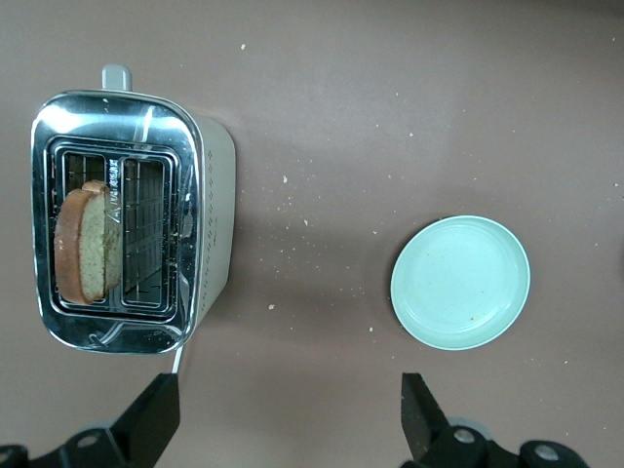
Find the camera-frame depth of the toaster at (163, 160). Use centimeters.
33.3 centimeters

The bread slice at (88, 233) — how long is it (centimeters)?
10.5 centimeters

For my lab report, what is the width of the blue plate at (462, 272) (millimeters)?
199 millimeters

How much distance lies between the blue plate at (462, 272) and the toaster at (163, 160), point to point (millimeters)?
423 millimeters

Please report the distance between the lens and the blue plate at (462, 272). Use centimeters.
54.4 centimeters

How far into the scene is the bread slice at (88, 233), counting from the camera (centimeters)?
31.1 centimeters

